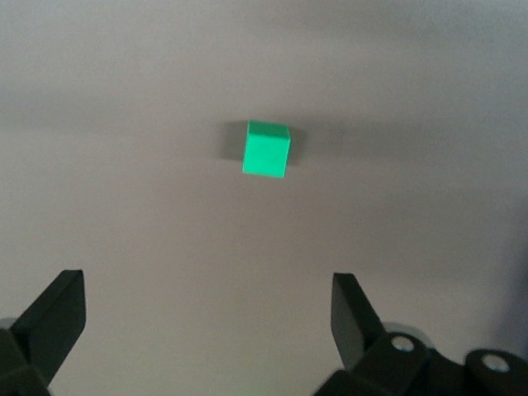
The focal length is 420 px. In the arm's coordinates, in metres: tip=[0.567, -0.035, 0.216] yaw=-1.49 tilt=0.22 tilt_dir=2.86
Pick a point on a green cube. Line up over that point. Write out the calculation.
Green cube: pixel (265, 150)
Going straight down, the gripper lands at: (242, 140)
Offset right in the image ≈ 0.019 m
Offset up in the image ≈ 0.002 m
Image right, in the arm's axes = (cos(yaw), sin(yaw)) = (cos(-1.49), sin(-1.49)) = (0.081, -0.997)
Image up, in the arm's axes = (-sin(yaw), cos(yaw)) = (0.997, 0.081)
Move = offset right × image right + offset up × image up = 0.019 × (0.081, -0.997) + 0.002 × (0.997, 0.081) = (0.004, -0.019) m
Goal = tip + move = (0.567, -0.035) + (0.004, -0.019) = (0.571, -0.054) m
Distance to move = √(0.004² + (-0.019)²) = 0.019 m
Lined up before moving (within 0.02 m)? 0.019 < 0.02, so yes
